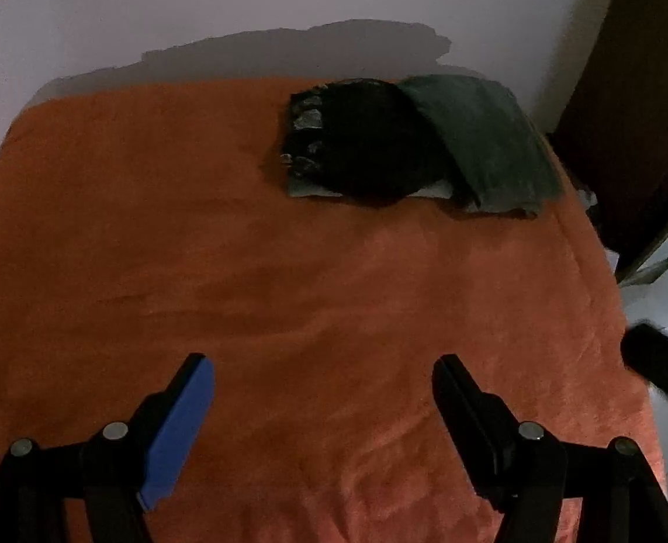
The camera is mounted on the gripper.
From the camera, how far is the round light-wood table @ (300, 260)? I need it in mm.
not in the image
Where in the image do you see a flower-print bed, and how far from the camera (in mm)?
not in this picture
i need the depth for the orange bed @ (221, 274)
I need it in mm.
about 512 millimeters
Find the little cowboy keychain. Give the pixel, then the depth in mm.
not in this picture
